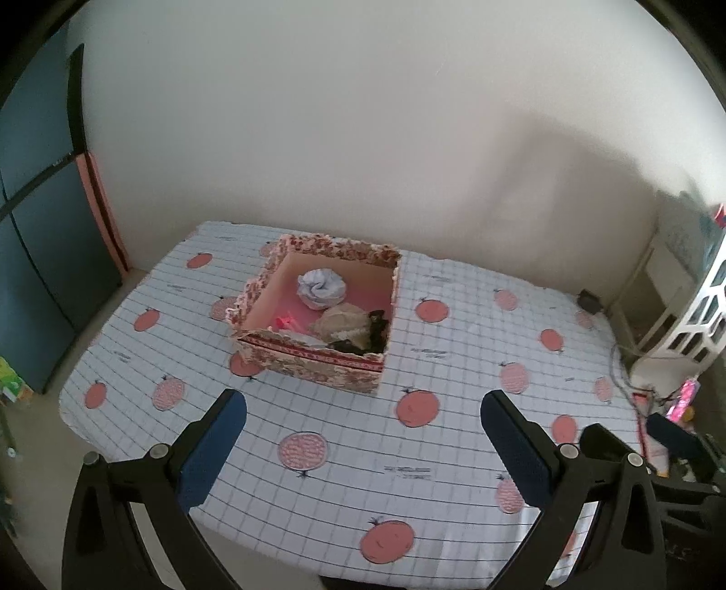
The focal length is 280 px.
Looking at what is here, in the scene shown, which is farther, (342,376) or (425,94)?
(425,94)

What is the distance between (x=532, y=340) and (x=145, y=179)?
143.2 centimetres

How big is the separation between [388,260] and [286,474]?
40.5 cm

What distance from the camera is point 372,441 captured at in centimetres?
37.6

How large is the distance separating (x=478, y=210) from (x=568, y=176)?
27.0cm

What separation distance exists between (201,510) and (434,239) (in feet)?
2.60

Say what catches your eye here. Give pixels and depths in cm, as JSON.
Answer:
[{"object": "patterned box", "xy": [318, 359], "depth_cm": 37.8}]

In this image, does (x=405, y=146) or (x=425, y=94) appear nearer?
(x=425, y=94)

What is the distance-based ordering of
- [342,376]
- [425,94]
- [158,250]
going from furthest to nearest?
1. [158,250]
2. [425,94]
3. [342,376]

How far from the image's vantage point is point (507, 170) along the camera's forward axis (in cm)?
53.8

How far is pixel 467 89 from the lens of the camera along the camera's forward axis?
1.410 ft

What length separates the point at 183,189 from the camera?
0.81 metres

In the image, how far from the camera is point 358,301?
56.0 centimetres

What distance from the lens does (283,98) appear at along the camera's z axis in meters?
0.54

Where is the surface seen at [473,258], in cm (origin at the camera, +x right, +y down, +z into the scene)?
(31.6, -14.7, 73.3)

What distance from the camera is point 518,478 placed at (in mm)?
72

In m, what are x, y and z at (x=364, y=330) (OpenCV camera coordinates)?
(0.005, 0.033, 0.464)

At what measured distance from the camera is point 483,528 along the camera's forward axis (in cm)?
27.8
